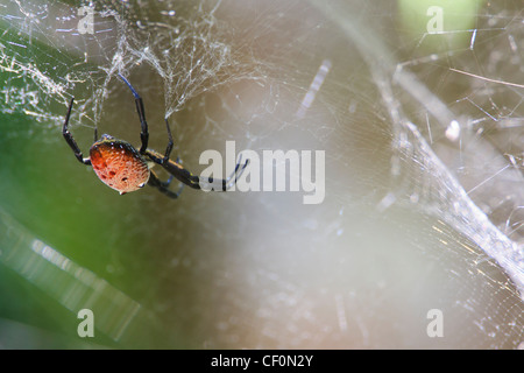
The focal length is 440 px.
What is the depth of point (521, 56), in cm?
8.9
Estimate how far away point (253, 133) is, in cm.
11.6
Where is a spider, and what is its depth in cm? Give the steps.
Location: (139, 161)
Opposite edges: (62, 133), (229, 187)
Size in the image = sqrt((229 - 62)^2 + (187 - 133)^2) = 176 px
Physical size ≈ 3.2 cm
Distance = focal length * physical size / size in the image = 440 * 3.2 / 176 = 8.0 cm
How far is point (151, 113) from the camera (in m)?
0.105
